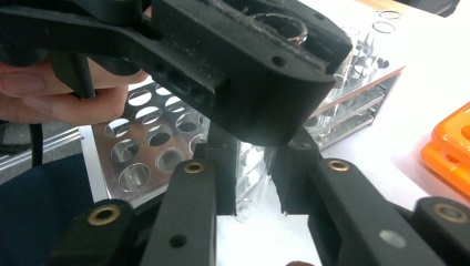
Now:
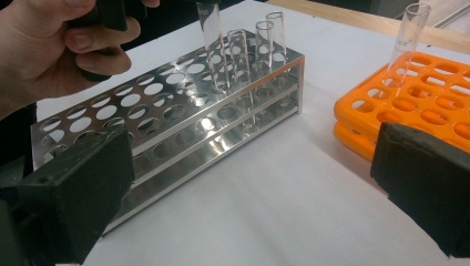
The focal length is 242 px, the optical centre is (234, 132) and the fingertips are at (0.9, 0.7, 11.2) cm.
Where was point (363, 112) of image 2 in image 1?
[468, 139]
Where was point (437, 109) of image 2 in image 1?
out of view
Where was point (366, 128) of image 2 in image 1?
[467, 157]
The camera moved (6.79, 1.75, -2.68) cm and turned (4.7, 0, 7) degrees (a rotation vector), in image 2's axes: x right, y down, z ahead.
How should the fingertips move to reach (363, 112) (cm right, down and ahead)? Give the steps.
In image 1: (468, 139)
Lens distortion: small
With the camera's turn undone = (468, 139) rotated by (-4.7, 0, -7) degrees = (469, 130)
Shift in x = 469 - 363 = 106 px
Pixels from centre = 469 - 234 = 235 px
Depth = (focal length * move right - pixels from centre * move ahead) / shift = (242 * 6.79 - 235 * (-2.68)) / 106 = (1643.18 - (-629.8)) / 106 = 2272.98 / 106 = 21.4 cm
Right of the camera = (x - centre x) * depth / focal length = (363 - 234) * 21.4 / 242 = 11.4 cm
Down from the camera = (y - centre y) * depth / focal length = (112 - 132) * 21.4 / 242 = -1.8 cm
From the fingertips = (right, down, depth) - fingertips = (11.4, -1.8, 21.4) - (0.9, 0.7, 11.2) = (10.5, -2.5, 10.2) cm
Between the fingers? no
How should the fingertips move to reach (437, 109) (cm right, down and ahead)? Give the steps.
In image 1: out of view, so can't triangulate
Depth by eye ≈ 18.9 cm
Right of the camera ≈ 16.0 cm
Down from the camera ≈ -1.9 cm
From the fingertips = (right, down, depth) - fingertips = (16.0, -1.9, 18.9) - (0.9, 0.7, 11.2) = (15.1, -2.6, 7.7) cm
Between the fingers? no
